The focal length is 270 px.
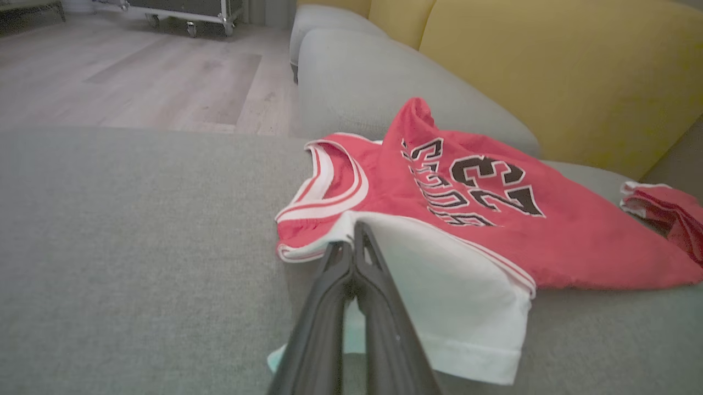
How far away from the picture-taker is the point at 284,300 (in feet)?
0.538

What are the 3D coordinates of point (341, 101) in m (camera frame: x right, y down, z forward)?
(-0.021, -0.231, 0.571)

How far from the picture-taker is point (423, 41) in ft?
4.498

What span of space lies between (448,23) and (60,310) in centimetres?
147.4

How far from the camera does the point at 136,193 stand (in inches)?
8.37

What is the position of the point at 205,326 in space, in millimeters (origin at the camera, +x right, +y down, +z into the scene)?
(-80, 64, 145)

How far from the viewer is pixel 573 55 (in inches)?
24.77

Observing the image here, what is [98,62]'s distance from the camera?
4.357 feet

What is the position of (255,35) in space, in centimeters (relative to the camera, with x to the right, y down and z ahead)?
(-87.7, -159.6, 241.6)

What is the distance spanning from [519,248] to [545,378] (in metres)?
0.097

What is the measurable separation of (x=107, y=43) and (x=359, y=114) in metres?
2.029

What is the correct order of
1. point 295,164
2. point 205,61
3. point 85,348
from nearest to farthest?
1. point 85,348
2. point 295,164
3. point 205,61

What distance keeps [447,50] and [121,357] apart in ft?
4.547

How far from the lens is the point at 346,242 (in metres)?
0.091

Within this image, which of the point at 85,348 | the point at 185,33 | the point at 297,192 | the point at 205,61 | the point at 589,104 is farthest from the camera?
the point at 185,33

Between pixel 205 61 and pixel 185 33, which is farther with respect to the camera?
pixel 185 33

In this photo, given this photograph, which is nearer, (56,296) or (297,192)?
(56,296)

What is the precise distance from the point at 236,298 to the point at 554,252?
0.837ft

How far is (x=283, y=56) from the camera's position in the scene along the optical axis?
2.034 meters

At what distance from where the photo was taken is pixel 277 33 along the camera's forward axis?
2.641 m

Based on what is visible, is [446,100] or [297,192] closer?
[297,192]

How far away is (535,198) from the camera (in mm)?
294

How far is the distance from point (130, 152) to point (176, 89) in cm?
126.9
